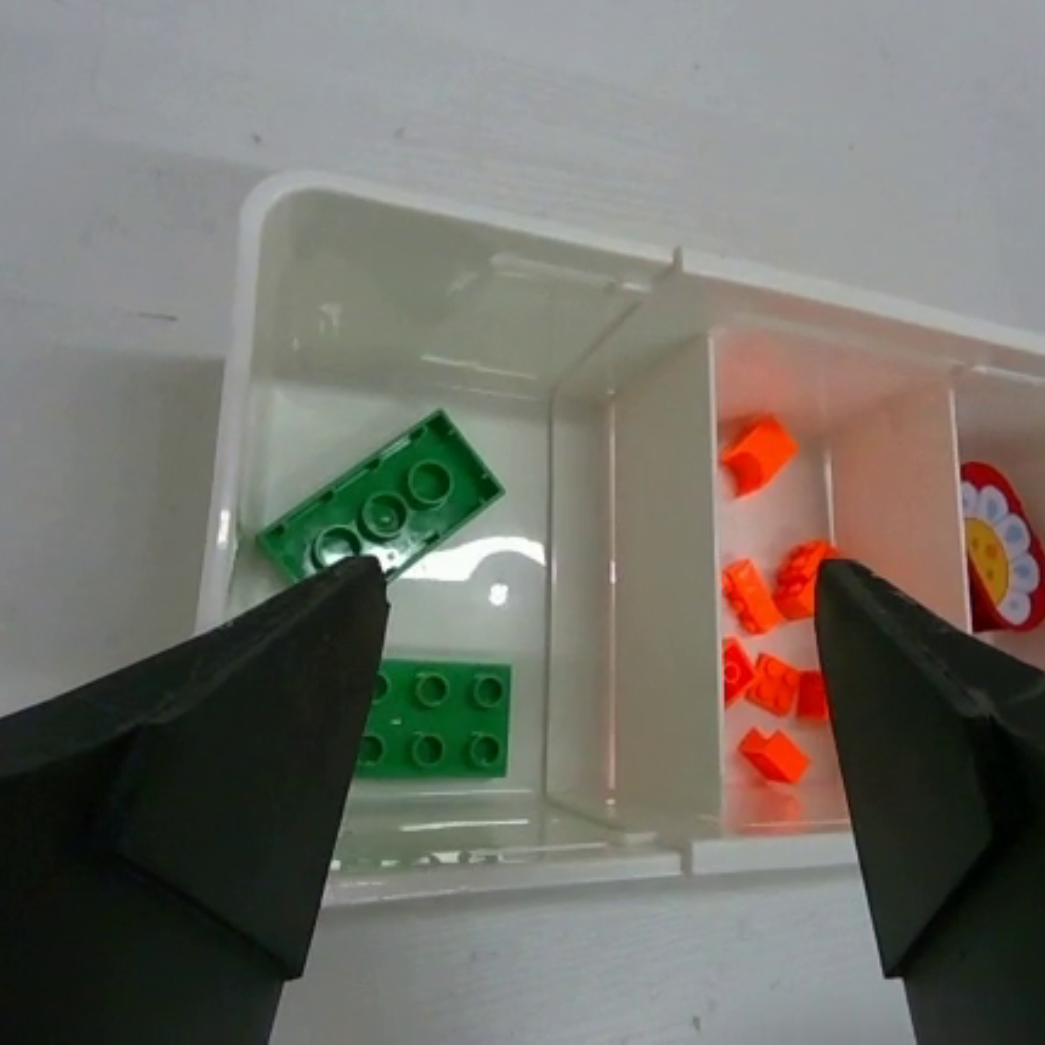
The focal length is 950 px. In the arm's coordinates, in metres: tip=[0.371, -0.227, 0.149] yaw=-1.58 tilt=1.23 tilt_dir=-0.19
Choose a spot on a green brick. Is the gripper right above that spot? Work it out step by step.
Green brick: pixel (419, 487)
Going straight down, the gripper lands at: (421, 661)
Offset right in the picture: about -0.003 m
Offset up in the picture: about 0.050 m
Picture right, in the arm's axes = (cos(yaw), sin(yaw)) = (cos(-1.58), sin(-1.58)) = (-0.009, -1.000)
Picture up, in the arm's axes = (-sin(yaw), cos(yaw)) = (1.000, -0.009)
Move = offset right * picture right + offset up * picture up = -0.003 * (-0.009, -1.000) + 0.050 * (1.000, -0.009) = (0.050, 0.003) m
Target = tip + move = (0.371, -0.227) + (0.050, 0.003) = (0.421, -0.224) m
Distance to move = sqrt(0.050^2 + 0.003^2) = 0.050 m
Lined up (within 0.02 m)? 0.050 >= 0.02, so no
